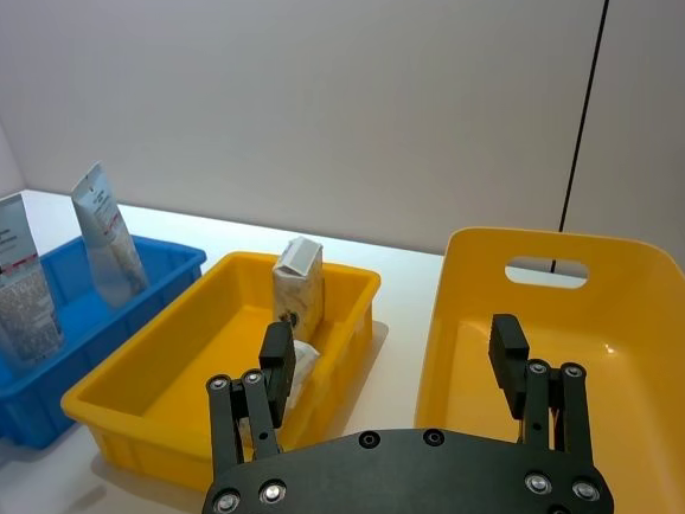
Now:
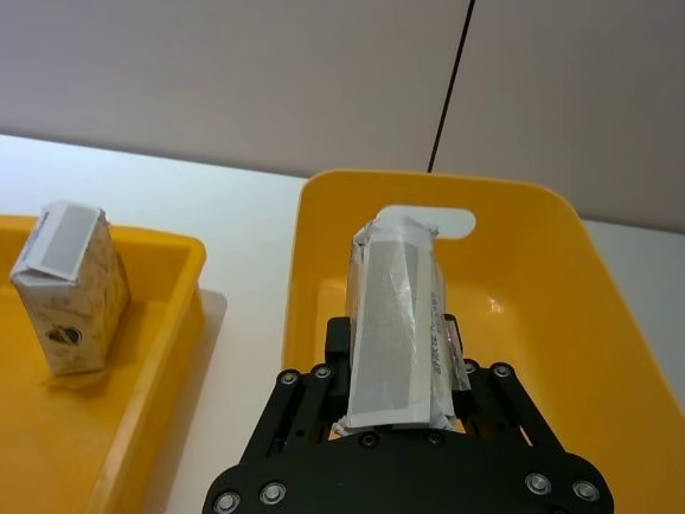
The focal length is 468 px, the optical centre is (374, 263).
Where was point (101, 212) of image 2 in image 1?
[321, 246]
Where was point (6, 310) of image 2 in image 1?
[246, 318]
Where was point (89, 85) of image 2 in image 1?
[309, 190]
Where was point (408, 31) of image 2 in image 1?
[534, 143]
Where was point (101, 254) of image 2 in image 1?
[317, 272]
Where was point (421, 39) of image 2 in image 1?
[544, 148]
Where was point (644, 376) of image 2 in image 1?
out of view
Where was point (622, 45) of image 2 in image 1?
out of view
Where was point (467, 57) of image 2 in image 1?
[582, 159]
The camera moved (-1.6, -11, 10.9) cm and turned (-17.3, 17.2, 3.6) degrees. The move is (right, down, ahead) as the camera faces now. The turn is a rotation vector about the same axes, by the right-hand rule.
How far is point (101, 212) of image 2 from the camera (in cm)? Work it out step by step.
Same point in image 1: (321, 246)
Lens distortion: small
Without the rotation = (321, 246) rotated by (17.3, -17.2, -3.6) degrees = (153, 98)
Shift in y = 98 - 212 = -114 px
Pixels from centre = 98 - 263 = -165 px
Depth = (focal length · move down - pixels from centre · move ahead) / shift = (468 · (-11) - (-165) · 10.9) / (-114) = (-5148 - (-1798.5)) / (-114) = -3349.5 / (-114) = 29.4 cm
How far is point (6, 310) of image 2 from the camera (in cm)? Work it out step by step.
Same point in image 1: (246, 318)
Lens distortion: small
Without the rotation = (246, 318) rotated by (17.3, -17.2, -3.6) degrees = (73, 186)
Shift in y = 186 - 310 = -124 px
Pixels from centre = 186 - 263 = -77 px
Depth = (focal length · move down - pixels from centre · move ahead) / shift = (468 · (-11) - (-77) · 10.9) / (-124) = (-5148 - (-839.3)) / (-124) = -4308.7 / (-124) = 34.7 cm
